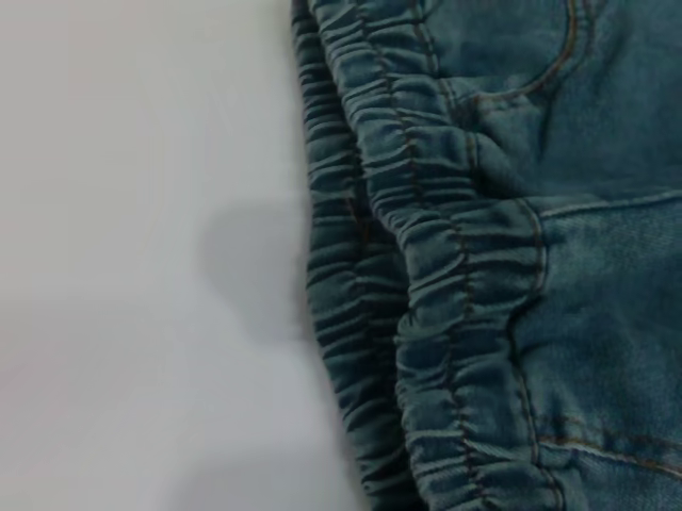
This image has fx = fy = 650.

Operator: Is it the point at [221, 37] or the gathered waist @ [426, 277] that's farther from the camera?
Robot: the point at [221, 37]
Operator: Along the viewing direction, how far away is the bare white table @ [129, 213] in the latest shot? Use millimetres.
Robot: 236mm
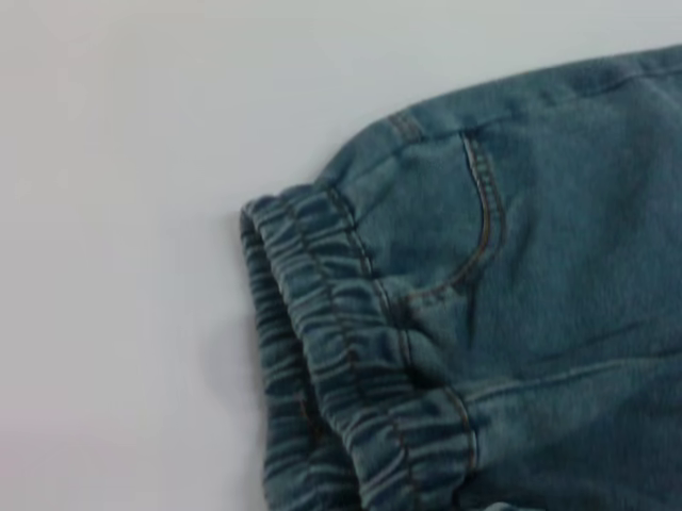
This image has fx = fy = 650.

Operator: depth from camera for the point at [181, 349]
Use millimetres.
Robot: 277mm
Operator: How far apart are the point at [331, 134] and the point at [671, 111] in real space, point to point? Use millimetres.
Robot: 181mm
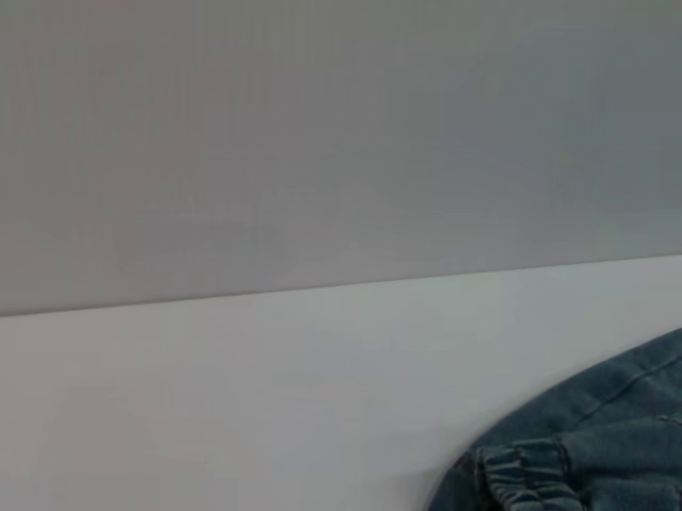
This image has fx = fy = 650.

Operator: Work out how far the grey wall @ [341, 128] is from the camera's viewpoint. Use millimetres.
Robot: 359mm
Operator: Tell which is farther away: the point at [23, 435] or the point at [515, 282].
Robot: the point at [515, 282]
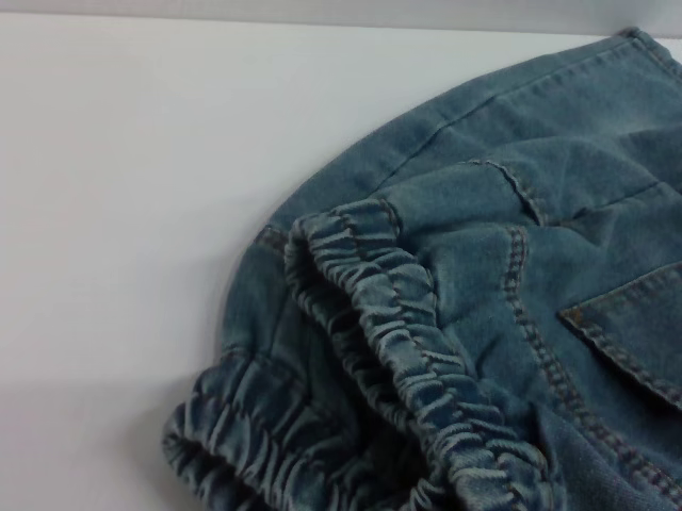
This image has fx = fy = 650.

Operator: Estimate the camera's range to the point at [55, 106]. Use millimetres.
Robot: 284mm
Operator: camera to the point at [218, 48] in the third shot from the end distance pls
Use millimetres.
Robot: 361mm
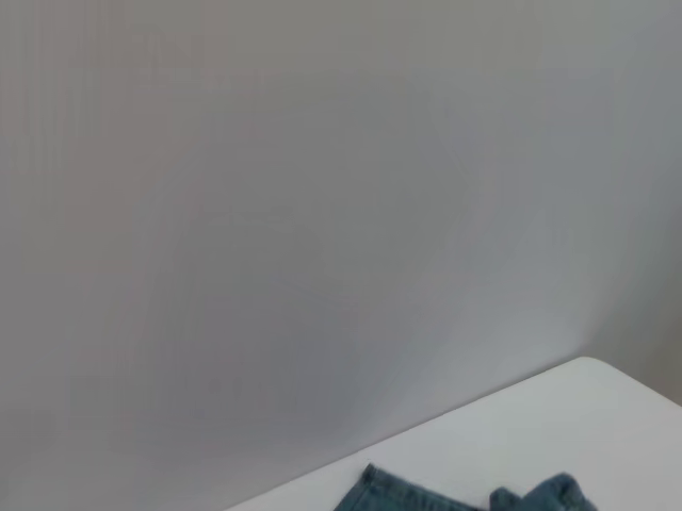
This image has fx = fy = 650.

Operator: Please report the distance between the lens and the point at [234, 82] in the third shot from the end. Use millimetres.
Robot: 325mm
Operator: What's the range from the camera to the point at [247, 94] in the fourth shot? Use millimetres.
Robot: 329mm
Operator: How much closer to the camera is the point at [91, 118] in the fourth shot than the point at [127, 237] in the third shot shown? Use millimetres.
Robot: 87mm
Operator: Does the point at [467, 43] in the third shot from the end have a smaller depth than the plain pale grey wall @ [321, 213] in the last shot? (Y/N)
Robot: Y
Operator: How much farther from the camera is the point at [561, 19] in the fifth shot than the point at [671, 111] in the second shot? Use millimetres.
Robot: 156mm
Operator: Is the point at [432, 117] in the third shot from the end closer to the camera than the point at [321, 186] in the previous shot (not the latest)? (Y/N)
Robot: N
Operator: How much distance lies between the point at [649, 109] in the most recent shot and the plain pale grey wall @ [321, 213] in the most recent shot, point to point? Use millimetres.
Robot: 401mm
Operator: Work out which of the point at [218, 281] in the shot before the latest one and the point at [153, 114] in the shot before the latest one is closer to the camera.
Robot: the point at [218, 281] in the shot before the latest one
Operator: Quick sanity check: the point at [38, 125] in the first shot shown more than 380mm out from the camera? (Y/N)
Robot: N
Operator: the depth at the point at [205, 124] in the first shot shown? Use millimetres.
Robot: 250mm
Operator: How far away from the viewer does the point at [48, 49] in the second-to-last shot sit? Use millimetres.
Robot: 303mm
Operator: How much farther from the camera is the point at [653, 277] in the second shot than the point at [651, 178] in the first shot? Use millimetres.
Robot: 58mm
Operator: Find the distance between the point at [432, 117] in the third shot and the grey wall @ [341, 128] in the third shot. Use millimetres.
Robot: 53mm
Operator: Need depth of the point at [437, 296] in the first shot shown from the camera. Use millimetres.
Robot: 209mm
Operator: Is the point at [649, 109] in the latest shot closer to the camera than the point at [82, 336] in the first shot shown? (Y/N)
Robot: N
